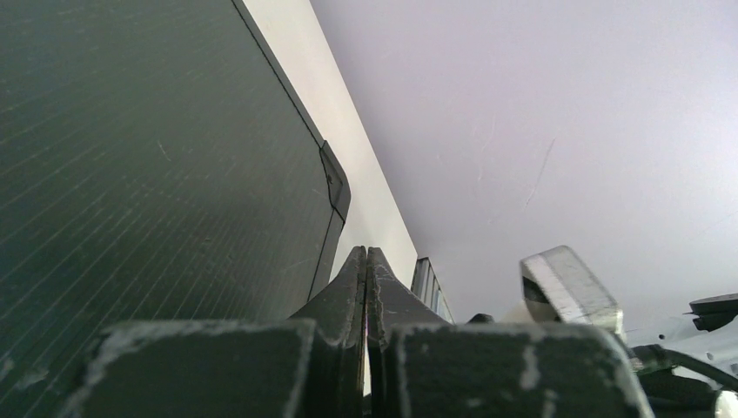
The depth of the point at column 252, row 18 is 38.7 centimeters.
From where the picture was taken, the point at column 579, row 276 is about 15.9 centimeters away.
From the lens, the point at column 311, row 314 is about 8.3 centimeters away.
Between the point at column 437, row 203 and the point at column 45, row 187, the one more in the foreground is the point at column 45, row 187.
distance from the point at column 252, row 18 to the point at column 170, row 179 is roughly 24.0 centimeters
